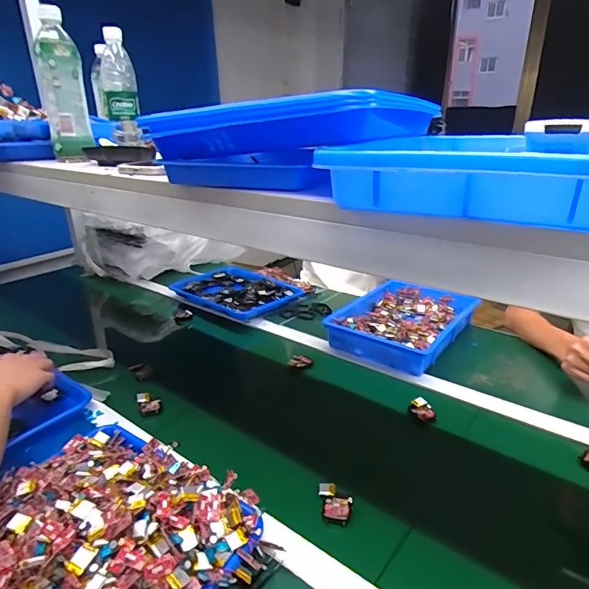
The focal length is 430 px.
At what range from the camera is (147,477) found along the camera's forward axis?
53.4cm

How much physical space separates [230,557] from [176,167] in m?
0.423

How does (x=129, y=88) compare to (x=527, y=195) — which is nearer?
(x=527, y=195)

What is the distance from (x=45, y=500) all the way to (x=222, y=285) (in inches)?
29.91

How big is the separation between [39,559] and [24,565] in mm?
13

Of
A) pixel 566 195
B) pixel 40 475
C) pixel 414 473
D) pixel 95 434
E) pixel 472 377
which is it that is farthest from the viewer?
pixel 472 377

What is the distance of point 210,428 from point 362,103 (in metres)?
0.626

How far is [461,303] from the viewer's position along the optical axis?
3.517 ft

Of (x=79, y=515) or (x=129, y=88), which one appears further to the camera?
(x=129, y=88)

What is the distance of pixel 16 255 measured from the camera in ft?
5.904

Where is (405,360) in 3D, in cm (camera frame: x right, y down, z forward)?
(22.3, 13.2, 85.5)

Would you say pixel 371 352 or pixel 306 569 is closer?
pixel 306 569

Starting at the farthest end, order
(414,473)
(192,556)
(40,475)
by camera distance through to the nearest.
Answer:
(414,473) > (40,475) > (192,556)

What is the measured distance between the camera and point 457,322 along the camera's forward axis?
36.40 inches

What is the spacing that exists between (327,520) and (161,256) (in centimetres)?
96.5

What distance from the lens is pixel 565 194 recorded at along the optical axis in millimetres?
247

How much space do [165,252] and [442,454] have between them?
3.129 ft

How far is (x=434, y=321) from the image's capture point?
3.295 feet

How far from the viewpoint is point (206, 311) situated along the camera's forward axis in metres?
1.050

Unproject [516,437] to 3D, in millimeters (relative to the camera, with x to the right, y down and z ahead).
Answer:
(358, 231, 690)

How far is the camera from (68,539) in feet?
1.472

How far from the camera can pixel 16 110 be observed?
0.730 m

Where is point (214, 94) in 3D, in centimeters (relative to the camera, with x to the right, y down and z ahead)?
(-41.9, -105.0, 225.0)
